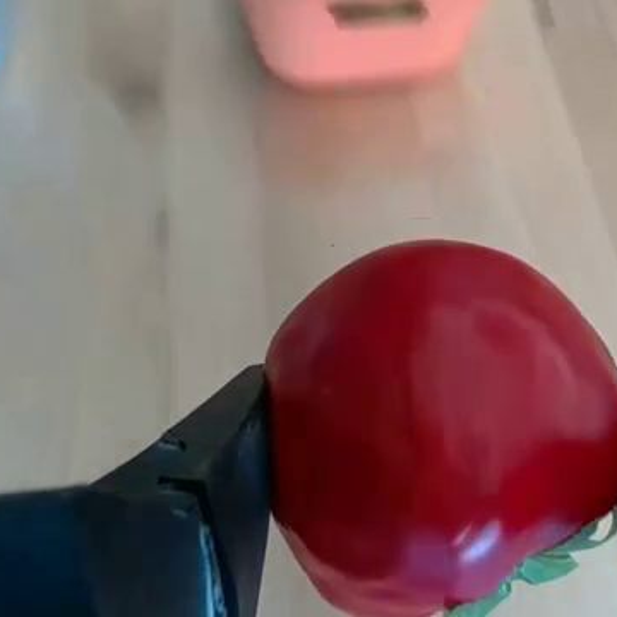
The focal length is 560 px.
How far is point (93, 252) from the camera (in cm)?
27.2
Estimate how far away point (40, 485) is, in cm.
23.1
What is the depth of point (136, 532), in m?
0.05
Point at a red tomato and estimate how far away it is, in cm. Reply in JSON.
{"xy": [451, 420], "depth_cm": 7.5}
